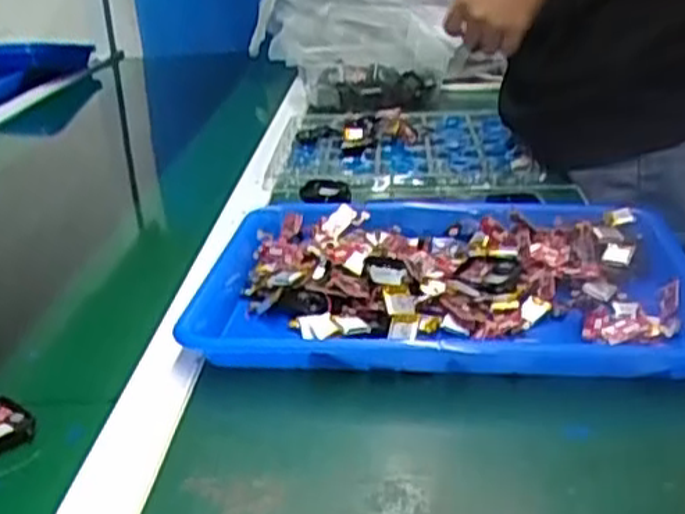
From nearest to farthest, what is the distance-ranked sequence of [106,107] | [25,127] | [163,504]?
1. [163,504]
2. [25,127]
3. [106,107]

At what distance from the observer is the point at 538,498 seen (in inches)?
15.91

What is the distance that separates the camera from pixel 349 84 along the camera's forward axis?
1148 mm

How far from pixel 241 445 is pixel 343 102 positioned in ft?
2.51

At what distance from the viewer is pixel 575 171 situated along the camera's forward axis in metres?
0.82

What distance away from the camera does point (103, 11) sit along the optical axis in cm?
171.0

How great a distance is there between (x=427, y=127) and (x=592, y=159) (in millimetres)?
223

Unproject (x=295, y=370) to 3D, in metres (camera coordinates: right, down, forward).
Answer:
(-0.029, 0.069, 0.516)

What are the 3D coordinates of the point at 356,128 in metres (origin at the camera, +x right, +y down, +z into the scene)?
(0.016, -0.150, 0.991)

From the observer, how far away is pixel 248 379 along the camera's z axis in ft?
1.71

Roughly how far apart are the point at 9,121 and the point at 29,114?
0.161 feet

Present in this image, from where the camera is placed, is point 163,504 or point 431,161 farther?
point 431,161

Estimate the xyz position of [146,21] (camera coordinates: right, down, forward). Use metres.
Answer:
(-0.471, -0.567, 2.039)

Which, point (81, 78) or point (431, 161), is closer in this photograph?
point (431, 161)

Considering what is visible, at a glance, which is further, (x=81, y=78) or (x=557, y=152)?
(x=81, y=78)

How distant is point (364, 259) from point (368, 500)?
21.7 centimetres

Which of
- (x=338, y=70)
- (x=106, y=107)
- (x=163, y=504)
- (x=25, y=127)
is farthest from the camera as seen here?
(x=106, y=107)

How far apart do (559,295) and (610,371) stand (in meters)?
0.10

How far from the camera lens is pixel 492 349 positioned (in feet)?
1.56

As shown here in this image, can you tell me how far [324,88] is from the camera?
1158 mm

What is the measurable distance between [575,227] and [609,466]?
25.3cm

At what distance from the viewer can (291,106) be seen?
113.8cm

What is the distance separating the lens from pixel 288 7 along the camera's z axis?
134.1cm
